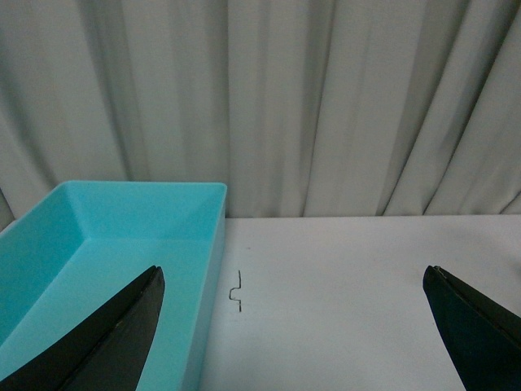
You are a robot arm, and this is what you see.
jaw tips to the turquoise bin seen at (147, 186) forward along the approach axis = 32.2 cm
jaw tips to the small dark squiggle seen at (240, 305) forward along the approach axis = 20.6 cm
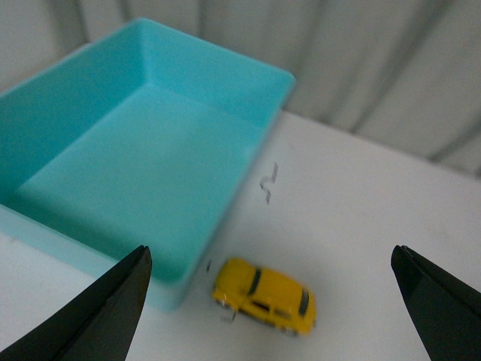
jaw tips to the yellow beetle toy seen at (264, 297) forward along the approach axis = 10.9 cm
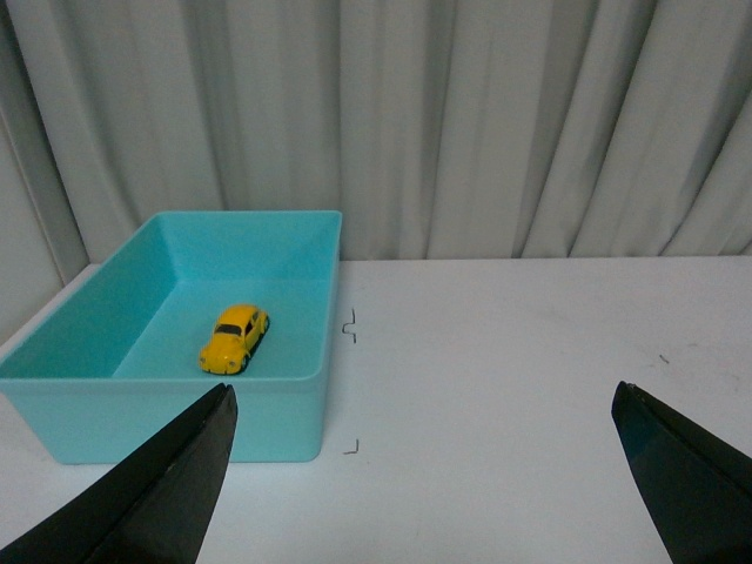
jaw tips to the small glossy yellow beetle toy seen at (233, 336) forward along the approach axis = 29.5 cm
